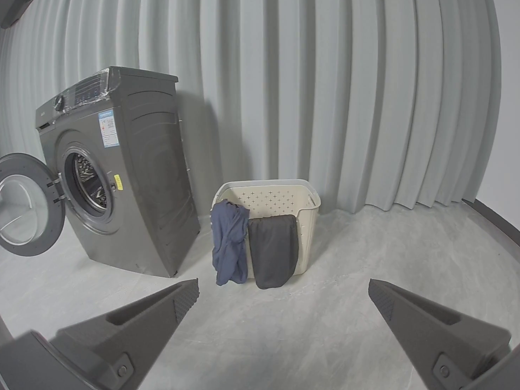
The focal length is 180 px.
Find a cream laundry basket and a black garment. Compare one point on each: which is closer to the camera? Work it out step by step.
Cream laundry basket: pixel (293, 202), depth ≈ 85.0 cm
Black garment: pixel (273, 249), depth ≈ 59.1 cm
Depths: 59.1 < 85.0
Closer: black garment
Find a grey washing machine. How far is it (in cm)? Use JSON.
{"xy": [144, 202], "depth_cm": 55.1}
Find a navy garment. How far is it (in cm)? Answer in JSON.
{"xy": [230, 242], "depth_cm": 53.6}
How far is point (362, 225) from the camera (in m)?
1.07
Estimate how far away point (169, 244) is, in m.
0.70
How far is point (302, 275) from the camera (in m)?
0.75
